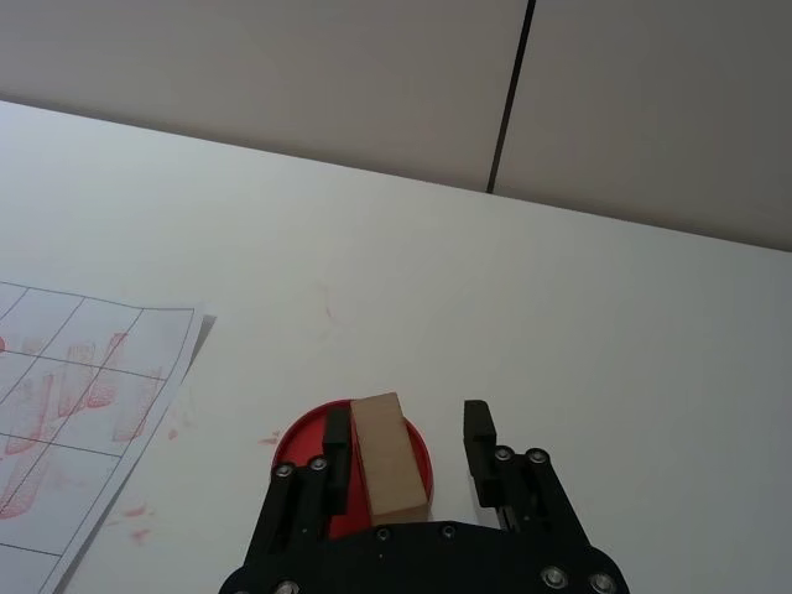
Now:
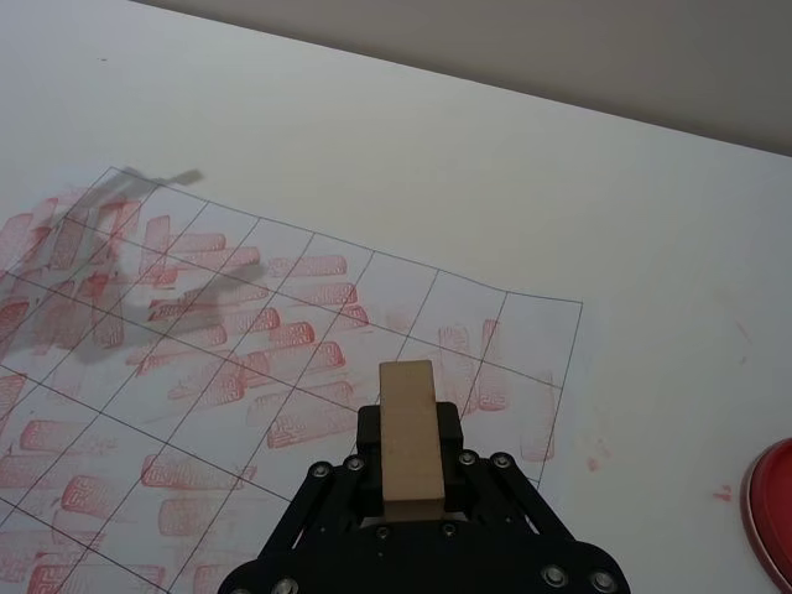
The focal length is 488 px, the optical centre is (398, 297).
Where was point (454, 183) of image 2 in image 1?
[117, 228]
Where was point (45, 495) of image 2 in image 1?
out of view
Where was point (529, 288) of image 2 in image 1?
[159, 306]
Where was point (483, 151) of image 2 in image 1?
[150, 200]
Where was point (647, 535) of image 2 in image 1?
[200, 479]
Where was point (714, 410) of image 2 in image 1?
[285, 381]
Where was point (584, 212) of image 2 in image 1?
[223, 242]
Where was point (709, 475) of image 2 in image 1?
[265, 429]
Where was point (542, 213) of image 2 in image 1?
[186, 246]
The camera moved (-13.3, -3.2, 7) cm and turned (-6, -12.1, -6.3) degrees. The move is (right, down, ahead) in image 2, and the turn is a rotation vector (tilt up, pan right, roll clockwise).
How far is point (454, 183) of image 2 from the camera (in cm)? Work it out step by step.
In image 1: (117, 228)
Lens distortion: small
With the camera's turn undone = (117, 228) rotated by (6, 12.1, 6.3) degrees = (247, 160)
Disparity in x = 247 - 454 = -207 px
Pixels from centre = 247 - 398 = -151 px
Depth = (focal length × move right - pixels from centre × move ahead) / disparity = (488 × (-13.3) - (-151) × 7) / (-207) = (-6490.4 - (-1057)) / (-207) = -5433.4 / (-207) = 26.2 cm
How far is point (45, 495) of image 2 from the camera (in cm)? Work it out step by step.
In image 1: out of view, so can't triangulate
Depth by eye ≈ 18.9 cm
